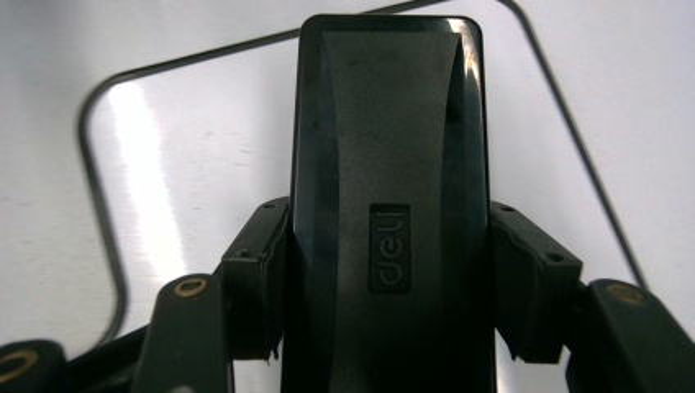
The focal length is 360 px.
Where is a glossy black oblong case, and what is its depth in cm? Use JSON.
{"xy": [389, 275], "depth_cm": 7.4}
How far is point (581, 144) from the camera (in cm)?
13.0
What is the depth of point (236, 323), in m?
0.06
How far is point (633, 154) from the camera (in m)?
0.14
